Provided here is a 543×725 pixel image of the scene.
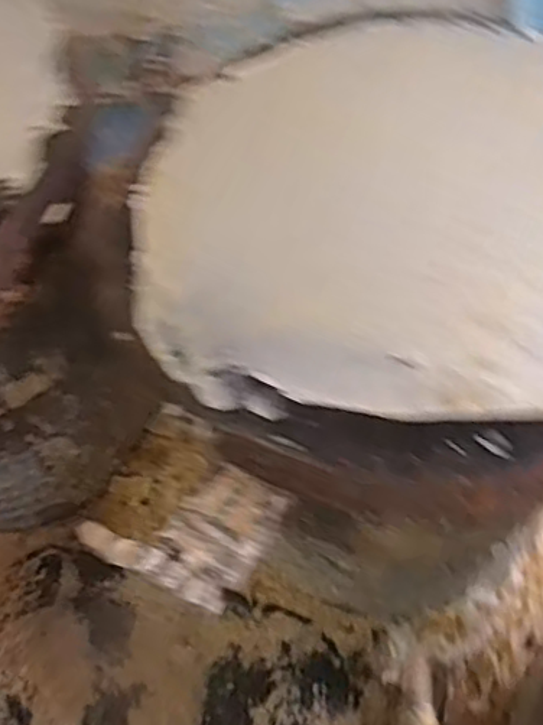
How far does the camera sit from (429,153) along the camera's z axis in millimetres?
894

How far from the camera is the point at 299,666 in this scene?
54.43 inches

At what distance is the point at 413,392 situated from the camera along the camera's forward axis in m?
0.75

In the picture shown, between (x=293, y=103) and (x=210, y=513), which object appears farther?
(x=293, y=103)

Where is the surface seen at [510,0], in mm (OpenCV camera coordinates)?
(453, -679, 1534)

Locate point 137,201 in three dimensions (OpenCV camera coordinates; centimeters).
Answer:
(-14.2, -17.3, 89.6)

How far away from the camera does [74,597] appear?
4.885ft

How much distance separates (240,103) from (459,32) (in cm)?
29.2

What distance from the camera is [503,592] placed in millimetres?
1322

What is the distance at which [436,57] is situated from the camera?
971mm

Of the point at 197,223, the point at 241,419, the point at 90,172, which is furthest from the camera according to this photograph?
the point at 90,172

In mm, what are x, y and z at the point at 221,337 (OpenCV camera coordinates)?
(-47, -24, 803)

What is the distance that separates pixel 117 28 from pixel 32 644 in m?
1.14

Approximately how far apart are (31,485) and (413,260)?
2.821 ft

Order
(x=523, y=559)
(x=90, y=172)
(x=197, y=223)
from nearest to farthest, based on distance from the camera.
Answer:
(x=197, y=223)
(x=90, y=172)
(x=523, y=559)

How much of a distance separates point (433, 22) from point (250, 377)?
0.55 metres

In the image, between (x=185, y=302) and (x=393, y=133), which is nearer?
(x=185, y=302)

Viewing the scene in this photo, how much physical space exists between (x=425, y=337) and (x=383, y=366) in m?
0.05

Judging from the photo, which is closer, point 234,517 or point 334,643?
point 234,517

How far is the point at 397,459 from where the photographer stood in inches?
29.53

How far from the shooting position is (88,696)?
1.40 meters

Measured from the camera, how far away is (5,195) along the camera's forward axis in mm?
947

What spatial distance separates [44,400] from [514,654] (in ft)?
2.77
